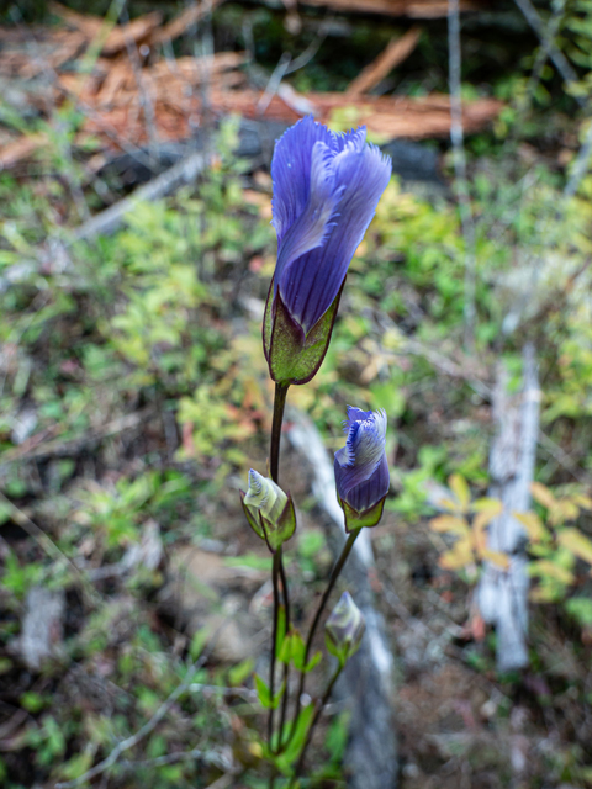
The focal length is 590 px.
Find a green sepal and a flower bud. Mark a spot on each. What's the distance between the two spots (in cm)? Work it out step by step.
Green sepal: at (294, 340), depth: about 11.3 cm
Flower bud: at (315, 239), depth: about 10.7 cm
Gap across the image: about 1.8 cm
Depth gap = 11.3 - 10.7 = 0.6 cm
Distance = sqrt(gap across the image^2 + depth gap^2) = sqrt(1.8^2 + 0.6^2) = 1.9 cm
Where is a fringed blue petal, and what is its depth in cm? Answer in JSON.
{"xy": [344, 233], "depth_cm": 10.9}
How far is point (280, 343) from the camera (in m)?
0.11
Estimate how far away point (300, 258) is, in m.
0.11
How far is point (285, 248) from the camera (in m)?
0.11
